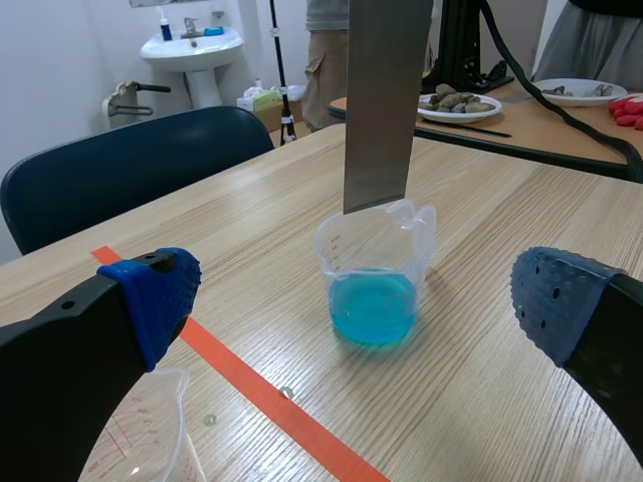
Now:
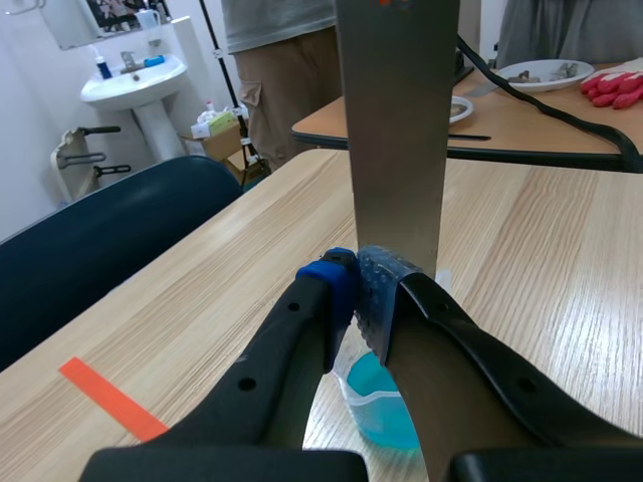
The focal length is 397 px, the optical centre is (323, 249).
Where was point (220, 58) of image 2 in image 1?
[276, 37]
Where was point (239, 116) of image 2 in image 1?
[284, 96]
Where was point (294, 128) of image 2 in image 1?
[333, 103]
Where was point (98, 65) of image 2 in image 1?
[162, 27]
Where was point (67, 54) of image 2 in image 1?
[135, 12]
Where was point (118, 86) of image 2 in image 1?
[175, 49]
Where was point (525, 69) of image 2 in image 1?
[562, 85]
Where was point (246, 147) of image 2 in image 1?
[285, 126]
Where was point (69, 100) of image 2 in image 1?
[129, 55]
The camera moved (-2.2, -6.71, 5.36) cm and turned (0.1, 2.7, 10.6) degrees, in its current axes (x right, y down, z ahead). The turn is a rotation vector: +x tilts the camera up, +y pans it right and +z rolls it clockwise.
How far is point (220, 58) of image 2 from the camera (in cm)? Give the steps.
Same point in image 1: (276, 37)
Lens distortion: small
With the camera's turn undone = (276, 37) rotated by (-0.1, -2.7, -10.6) degrees = (218, 50)
Parallax in y = 50 - 58 = -8 px, too small to triangulate
Depth by eye: about 175.7 cm
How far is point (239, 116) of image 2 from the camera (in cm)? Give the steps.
Same point in image 1: (284, 96)
Lens distortion: small
With the camera's turn undone = (284, 96) rotated by (-0.1, -2.7, -10.6) degrees = (237, 107)
Parallax in y = 107 - 116 = -9 px, too small to triangulate
Depth by eye: about 189.1 cm
